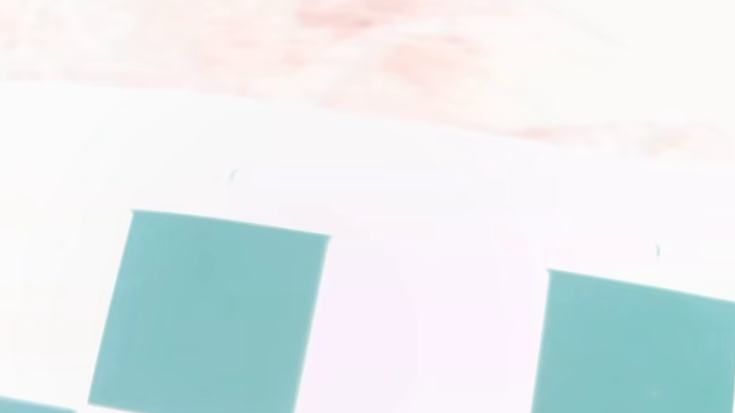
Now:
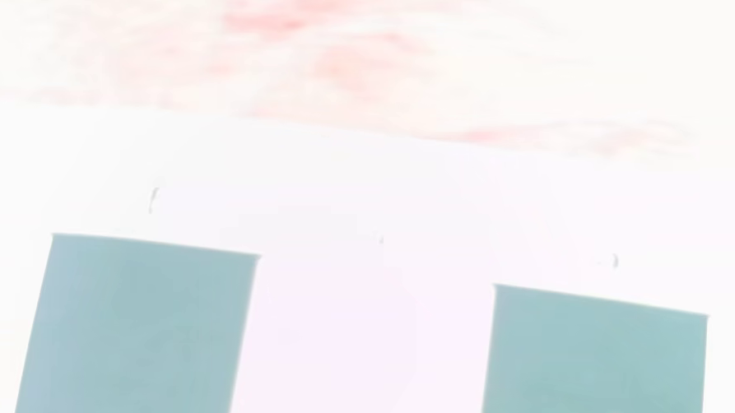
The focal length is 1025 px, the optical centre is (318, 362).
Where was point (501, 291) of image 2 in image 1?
[553, 276]
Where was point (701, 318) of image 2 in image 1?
[734, 306]
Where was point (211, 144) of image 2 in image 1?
[283, 131]
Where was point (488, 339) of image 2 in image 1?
[540, 319]
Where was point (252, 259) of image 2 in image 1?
[322, 239]
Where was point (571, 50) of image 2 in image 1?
[617, 56]
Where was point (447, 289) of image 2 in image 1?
[502, 272]
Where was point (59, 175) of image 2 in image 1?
[137, 156]
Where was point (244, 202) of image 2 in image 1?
[315, 187]
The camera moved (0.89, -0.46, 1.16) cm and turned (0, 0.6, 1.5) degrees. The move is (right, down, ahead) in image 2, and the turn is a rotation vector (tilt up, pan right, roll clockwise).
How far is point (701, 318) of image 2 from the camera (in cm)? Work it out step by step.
Match in image 1: (734, 306)
Lens distortion: too large to triangulate
Depth by eye ~ 15.8 cm
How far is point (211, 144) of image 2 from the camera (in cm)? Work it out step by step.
Match in image 1: (283, 131)
Lens distortion: small
Without the rotation = (283, 131) rotated by (0, -0.6, -1.5) degrees = (266, 132)
Shift in x = 266 - 211 = 55 px
Pixels from centre = 266 - 318 = -52 px
Depth = (focal length * move right - pixels from centre * move ahead) / shift = (1025 * 0.89 - (-52) * 1.16) / 55 = (912.25 - (-60.32)) / 55 = 972.57 / 55 = 17.7 cm
